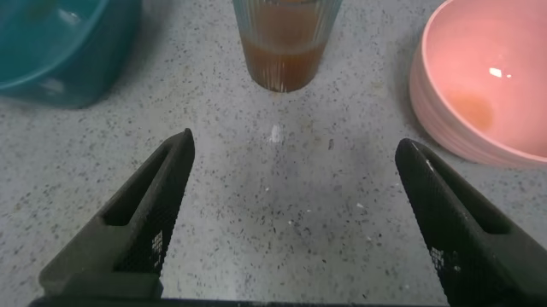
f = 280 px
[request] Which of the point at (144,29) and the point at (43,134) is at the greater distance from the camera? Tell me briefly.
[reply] Looks like the point at (144,29).
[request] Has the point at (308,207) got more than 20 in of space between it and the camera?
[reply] No.
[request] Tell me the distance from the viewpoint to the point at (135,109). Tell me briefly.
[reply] The depth is 10.1 in.
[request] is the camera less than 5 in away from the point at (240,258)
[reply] No.
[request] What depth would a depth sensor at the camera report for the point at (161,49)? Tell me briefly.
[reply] Approximately 11.1 in.
